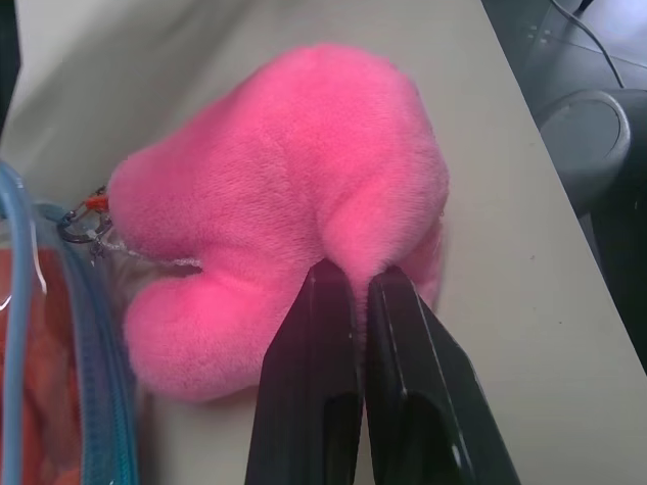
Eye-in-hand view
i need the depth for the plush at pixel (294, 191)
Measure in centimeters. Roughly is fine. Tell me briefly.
From the viewpoint of this photo, the plush at pixel (294, 191) is 10 centimeters away.

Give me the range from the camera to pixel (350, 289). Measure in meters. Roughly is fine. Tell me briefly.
From the lens, pixel (350, 289) is about 0.07 meters away.

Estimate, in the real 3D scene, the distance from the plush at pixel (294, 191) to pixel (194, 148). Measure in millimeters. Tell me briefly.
A straight line from the plush at pixel (294, 191) to pixel (194, 148) would be 37 millimeters long.

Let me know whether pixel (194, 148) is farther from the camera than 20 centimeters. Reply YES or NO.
NO

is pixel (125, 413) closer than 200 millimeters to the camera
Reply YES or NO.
YES

